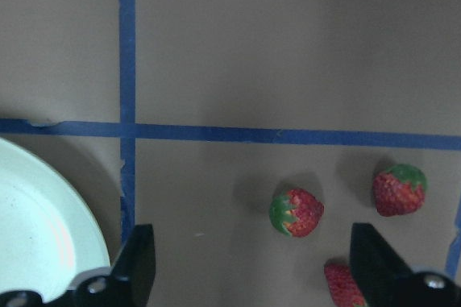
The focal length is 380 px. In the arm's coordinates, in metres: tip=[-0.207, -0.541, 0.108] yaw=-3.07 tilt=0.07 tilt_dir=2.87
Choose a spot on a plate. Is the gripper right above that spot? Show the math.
Plate: pixel (31, 234)
Where the gripper would land: (235, 174)
Error right in the image: about -0.138 m
Error up in the image: about -0.036 m
Image right, in the arm's axes = (cos(yaw), sin(yaw)) = (cos(-3.07), sin(-3.07)) = (-0.997, -0.072)
Image up, in the arm's axes = (-sin(yaw), cos(yaw)) = (0.072, -0.997)
Move = error right * image right + error up * image up = -0.138 * (-0.997, -0.072) + (-0.036) * (0.072, -0.997) = (0.135, 0.046) m
Goal = tip + move = (-0.207, -0.541) + (0.135, 0.046) = (-0.072, -0.495) m
Distance to move = sqrt(0.135^2 + 0.046^2) = 0.143 m
Lined up (within 0.02 m)? 0.143 >= 0.02, so no
